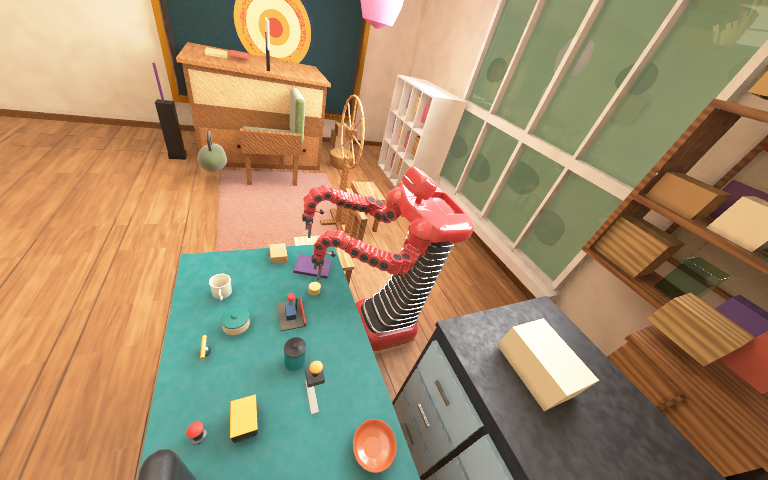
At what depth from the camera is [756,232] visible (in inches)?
58.88

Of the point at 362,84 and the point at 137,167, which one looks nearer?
the point at 137,167

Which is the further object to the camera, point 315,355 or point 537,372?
point 315,355

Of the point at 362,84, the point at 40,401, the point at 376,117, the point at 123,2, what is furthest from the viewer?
the point at 376,117

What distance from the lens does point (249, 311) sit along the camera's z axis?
4.933 feet

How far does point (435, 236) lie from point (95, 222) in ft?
11.029

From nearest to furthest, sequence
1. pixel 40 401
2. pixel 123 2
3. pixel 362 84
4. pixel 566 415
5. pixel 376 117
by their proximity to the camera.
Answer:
pixel 566 415 < pixel 40 401 < pixel 123 2 < pixel 362 84 < pixel 376 117

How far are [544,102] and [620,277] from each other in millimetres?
1919

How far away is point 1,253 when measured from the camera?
2269 millimetres

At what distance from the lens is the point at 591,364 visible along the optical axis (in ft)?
4.745

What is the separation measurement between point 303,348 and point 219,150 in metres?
3.170

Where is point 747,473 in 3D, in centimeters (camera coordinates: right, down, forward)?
(176.5, 113.4, 134.4)

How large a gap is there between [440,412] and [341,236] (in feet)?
3.452

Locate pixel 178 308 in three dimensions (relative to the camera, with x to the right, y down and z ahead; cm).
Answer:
(-105.9, 35.3, 142.7)

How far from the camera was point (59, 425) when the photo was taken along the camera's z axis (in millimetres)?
1567

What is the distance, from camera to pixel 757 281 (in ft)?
5.843

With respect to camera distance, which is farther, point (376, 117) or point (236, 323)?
point (376, 117)

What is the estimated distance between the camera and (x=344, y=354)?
4.717 feet

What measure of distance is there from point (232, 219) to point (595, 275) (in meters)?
3.856

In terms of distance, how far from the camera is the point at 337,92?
5.068m

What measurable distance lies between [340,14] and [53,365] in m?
5.255

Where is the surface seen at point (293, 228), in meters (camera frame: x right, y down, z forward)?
(-1.082, -0.137, 3.310)

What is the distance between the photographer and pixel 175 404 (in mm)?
1117
